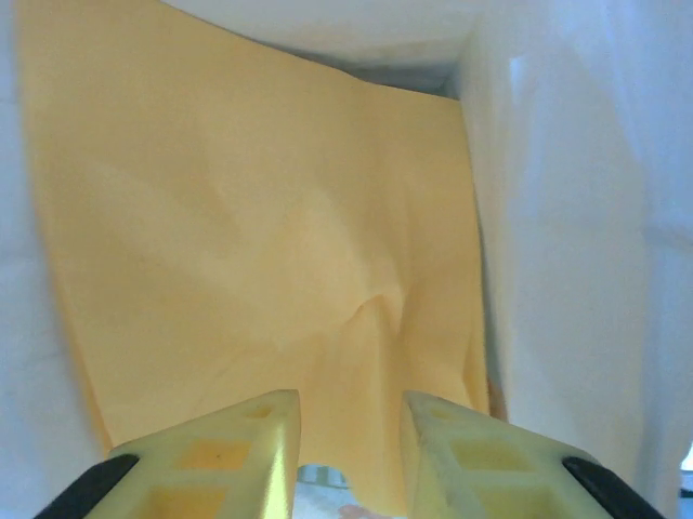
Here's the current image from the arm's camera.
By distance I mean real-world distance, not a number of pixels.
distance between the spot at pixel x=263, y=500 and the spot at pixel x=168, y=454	1.7 centimeters.
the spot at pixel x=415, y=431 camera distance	7.7 centimeters.
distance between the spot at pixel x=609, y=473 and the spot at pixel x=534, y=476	1.1 centimeters.
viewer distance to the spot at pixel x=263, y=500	6.2 centimeters.
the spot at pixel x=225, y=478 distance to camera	6.0 centimeters.
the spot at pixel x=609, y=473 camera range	6.0 centimeters.
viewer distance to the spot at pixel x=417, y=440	7.5 centimeters.
